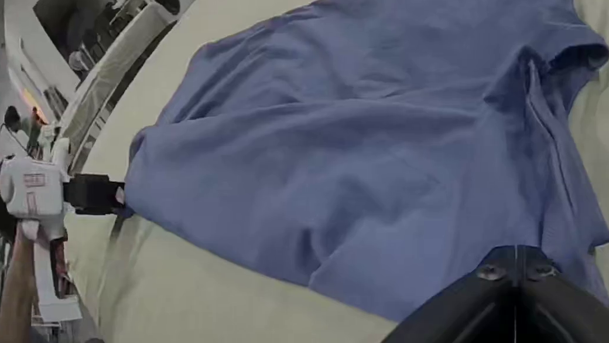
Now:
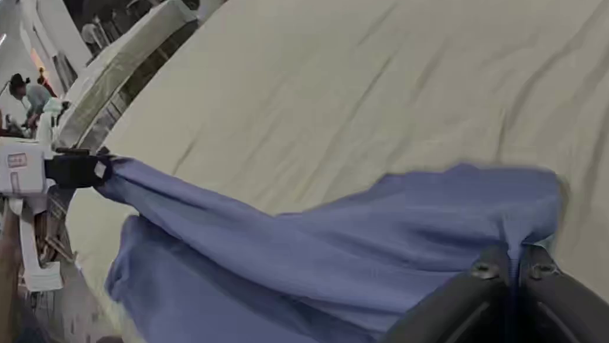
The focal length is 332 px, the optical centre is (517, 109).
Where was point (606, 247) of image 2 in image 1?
out of view
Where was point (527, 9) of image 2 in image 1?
out of view
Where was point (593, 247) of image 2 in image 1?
[606, 141]
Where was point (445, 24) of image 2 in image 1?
out of view
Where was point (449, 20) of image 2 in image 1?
out of view
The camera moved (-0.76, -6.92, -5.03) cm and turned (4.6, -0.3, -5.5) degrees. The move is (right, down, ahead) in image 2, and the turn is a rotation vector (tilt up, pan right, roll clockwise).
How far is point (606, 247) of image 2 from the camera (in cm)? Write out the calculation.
In image 1: out of view, so can't triangulate
Depth ~ 24.4 cm
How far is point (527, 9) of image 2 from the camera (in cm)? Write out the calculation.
In image 1: out of view, so can't triangulate
Depth ~ 51.4 cm
